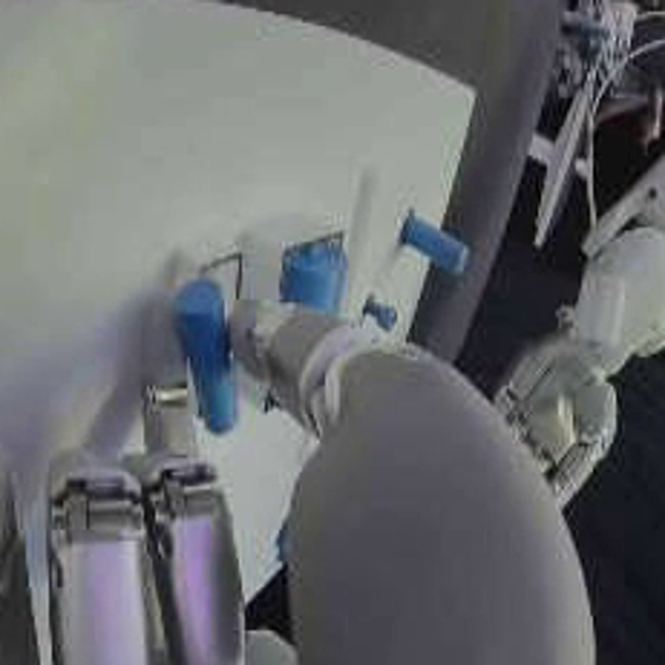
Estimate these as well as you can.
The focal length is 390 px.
Prompt: Looking at this photo, would you say pixel (105, 174) is nearer to the camera than pixel (122, 384)? Yes or no?
Response: Yes.

Prompt: how far between pixel (122, 384) and pixel (473, 177)
Roughly is fine. Tell me briefly.
Response: Estimated: 38 centimetres.

Prompt: Give me the range from the camera to pixel (522, 139). Roughly is fine. Tell me briefly.
Response: About 55 centimetres.

